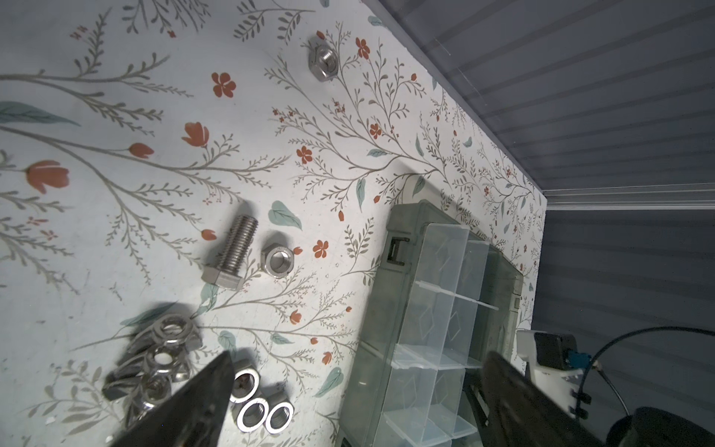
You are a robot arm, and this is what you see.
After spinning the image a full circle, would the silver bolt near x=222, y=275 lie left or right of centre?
left
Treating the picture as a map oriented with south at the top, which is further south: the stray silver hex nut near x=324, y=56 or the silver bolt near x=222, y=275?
the stray silver hex nut
